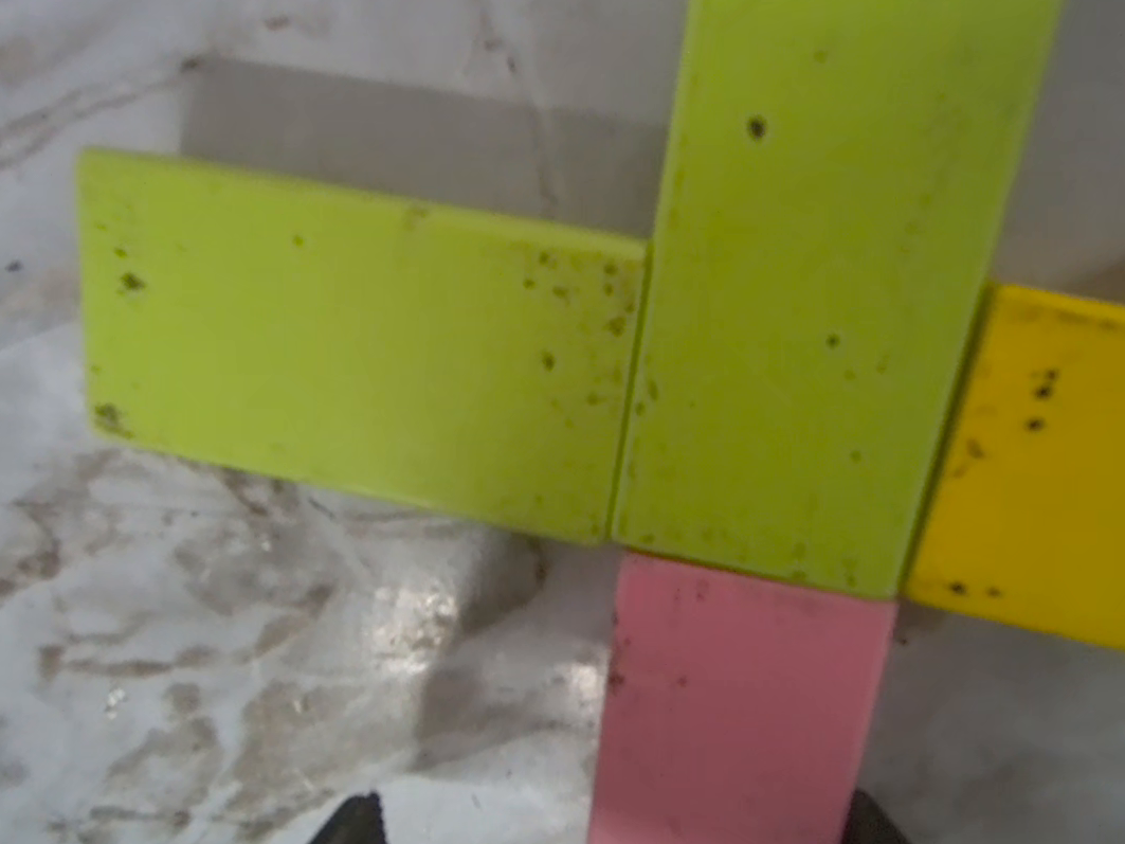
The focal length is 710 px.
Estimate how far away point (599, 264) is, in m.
0.067
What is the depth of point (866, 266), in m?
0.063
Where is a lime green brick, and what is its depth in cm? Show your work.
Location: (343, 339)
Opposite edges: (82, 298), (623, 392)
Apparent size = √((623 - 82)² + (392 - 298)²) = 549 px
True size ≈ 5.8 cm
Distance from the camera = focal length × true size / apparent size = 710 × 5.8 / 549 = 7.5 cm
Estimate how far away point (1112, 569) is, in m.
0.067
